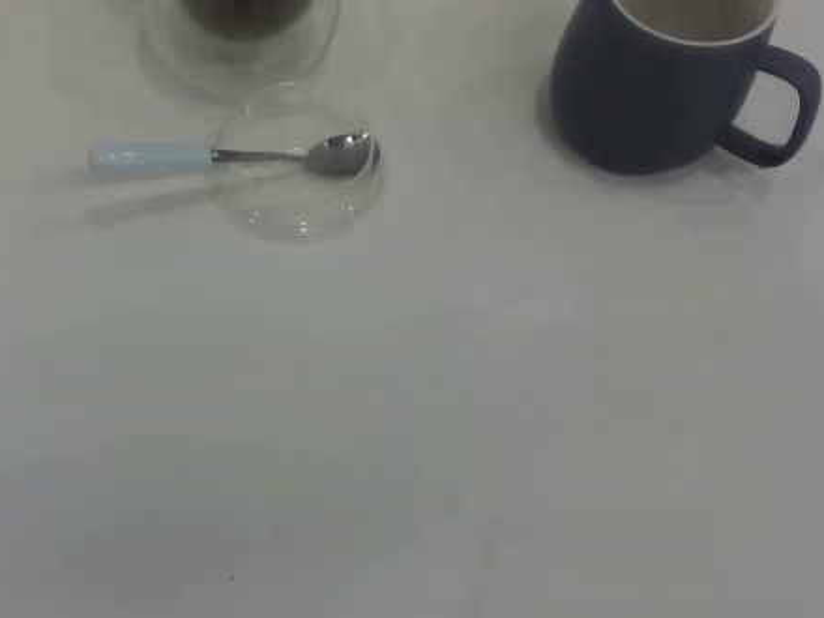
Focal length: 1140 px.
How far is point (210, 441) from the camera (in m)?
0.52
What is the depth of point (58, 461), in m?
0.52
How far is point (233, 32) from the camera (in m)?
0.59
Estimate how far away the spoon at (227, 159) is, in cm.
58.6
